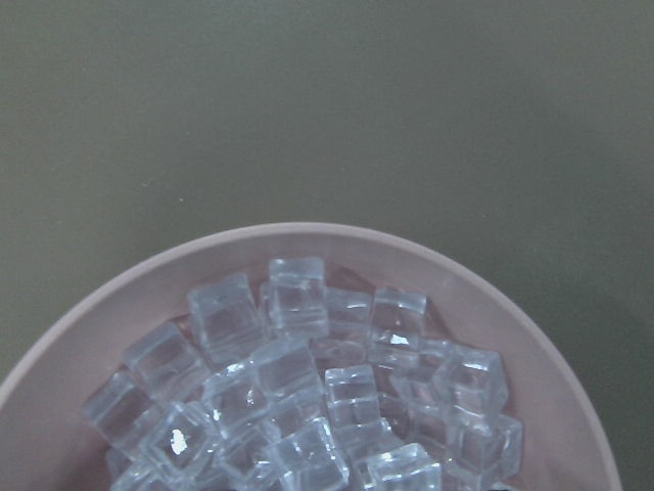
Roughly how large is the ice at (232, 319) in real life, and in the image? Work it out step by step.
Actual span ≈ 2.7 cm
Opposite edges: (193, 334), (258, 310)
Apparent span = √((258 - 193)² + (334 - 310)²) = 69 px
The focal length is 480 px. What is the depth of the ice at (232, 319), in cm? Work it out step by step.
Depth = focal length × actual span / apparent span = 480 × 2.7 / 69 = 18.8 cm
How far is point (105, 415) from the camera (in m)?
0.169
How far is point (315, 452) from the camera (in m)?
0.186
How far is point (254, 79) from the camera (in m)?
0.260
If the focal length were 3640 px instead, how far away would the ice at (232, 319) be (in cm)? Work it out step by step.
Depth = focal length × actual span / apparent span = 3640 × 2.7 / 69 = 142.4 cm
